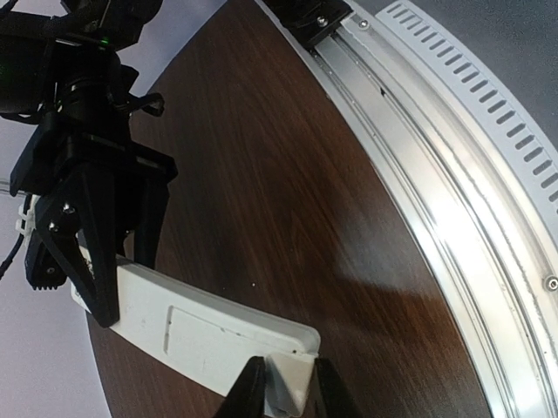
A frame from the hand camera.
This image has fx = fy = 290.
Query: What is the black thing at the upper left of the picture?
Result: A robot arm with a gripper
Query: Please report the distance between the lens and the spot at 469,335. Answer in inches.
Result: 6.6 inches or so.
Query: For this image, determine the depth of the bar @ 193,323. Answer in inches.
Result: 4.2 inches from the camera.
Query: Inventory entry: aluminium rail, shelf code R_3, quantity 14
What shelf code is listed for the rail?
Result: The shelf code listed is R_3.
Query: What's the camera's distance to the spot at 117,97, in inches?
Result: 6.2 inches or so.
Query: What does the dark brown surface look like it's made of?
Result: Wood, or a wood-look laminate
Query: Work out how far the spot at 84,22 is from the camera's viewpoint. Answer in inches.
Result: About 5.7 inches from the camera.
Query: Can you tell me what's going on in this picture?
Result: A black robot gripper holds a long white object that looks like a remote over a dark brown wood-grain surface, with silver metal rails on the right and two dark fingertips at the bottom edge.
